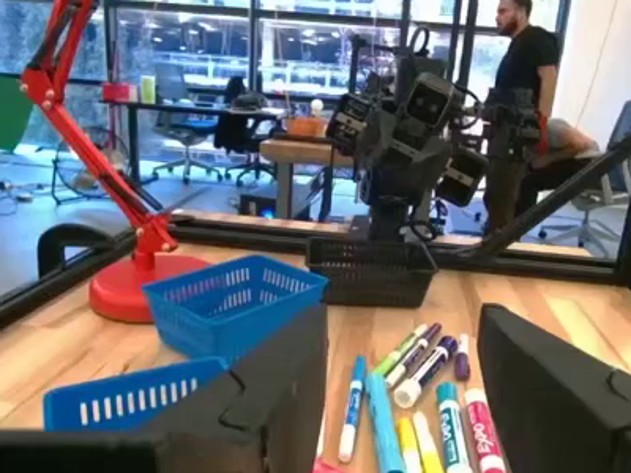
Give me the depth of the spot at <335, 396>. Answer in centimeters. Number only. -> 43.0
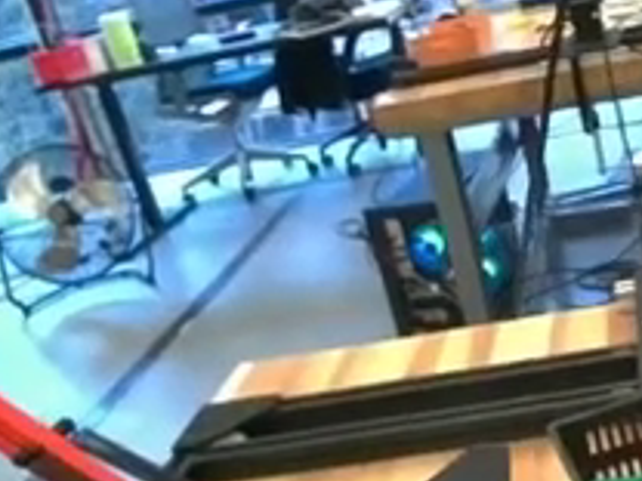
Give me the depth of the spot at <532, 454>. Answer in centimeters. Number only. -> 58.7
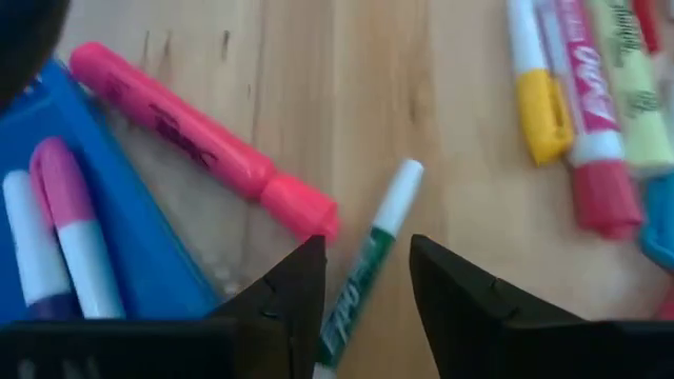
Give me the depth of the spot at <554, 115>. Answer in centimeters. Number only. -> 13.2
